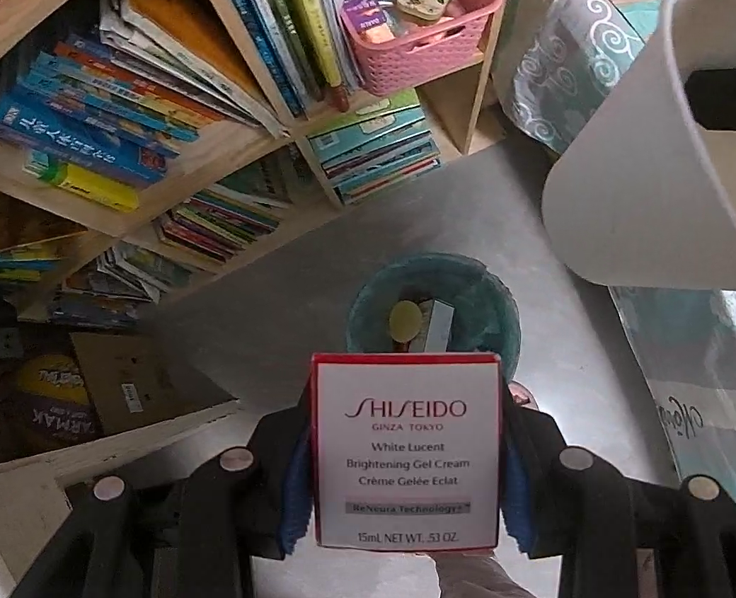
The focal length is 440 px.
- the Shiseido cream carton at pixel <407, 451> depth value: 3.3 inches
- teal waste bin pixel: <490, 310>
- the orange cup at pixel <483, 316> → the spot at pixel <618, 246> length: no orange cup visible
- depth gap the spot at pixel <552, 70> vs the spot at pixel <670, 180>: 18.9 inches
